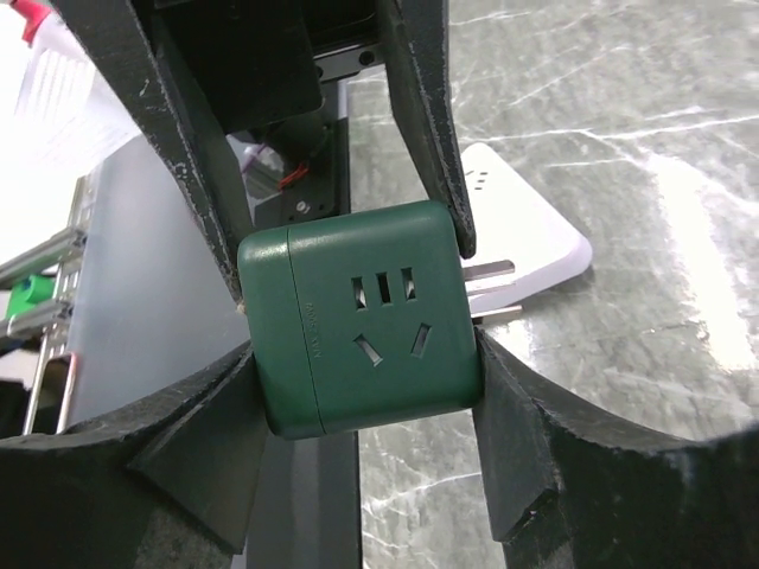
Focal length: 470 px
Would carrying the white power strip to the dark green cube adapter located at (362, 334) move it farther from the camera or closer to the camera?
closer
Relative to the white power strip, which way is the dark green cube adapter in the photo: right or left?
left
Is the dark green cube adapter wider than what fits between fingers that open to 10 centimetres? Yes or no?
no
